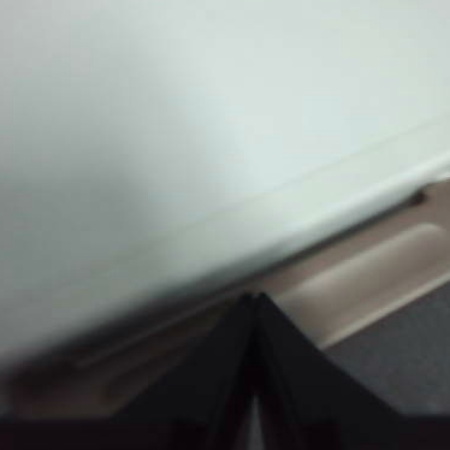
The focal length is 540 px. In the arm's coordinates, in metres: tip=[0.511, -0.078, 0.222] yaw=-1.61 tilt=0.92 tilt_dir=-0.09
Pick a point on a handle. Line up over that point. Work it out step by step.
Handle: at (389, 262)
Spot straight below the gripper: (258, 334)
Gap right in the image ≈ 0.037 m
Gap up in the image ≈ 0.024 m
Image right, in the arm's axes = (cos(yaw), sin(yaw)) = (cos(-1.61), sin(-1.61)) = (-0.039, -0.999)
Image up, in the arm's axes = (-sin(yaw), cos(yaw)) = (0.999, -0.039)
Move = gap right × image right + gap up × image up = 0.037 × (-0.039, -0.999) + 0.024 × (0.999, -0.039) = (0.023, -0.038) m
Target = tip + move = (0.511, -0.078) + (0.023, -0.038) = (0.534, -0.116) m
Distance to move = √(0.023² + (-0.038)²) = 0.044 m
Lined up before moving (within 0.02 m)? 0.044 ≥ 0.02, so no
